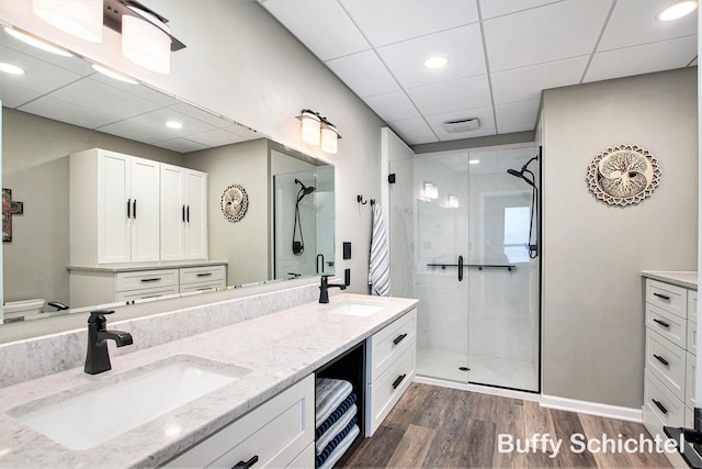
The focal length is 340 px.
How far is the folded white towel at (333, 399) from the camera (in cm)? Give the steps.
Edges: (319, 378), (319, 426)
Real span ≈ 19.3 cm
Apparent span = 426 − 378 = 48 px
Depth = focal length × real span ÷ apparent span = 340 × 19.3 ÷ 48 = 136.7 cm
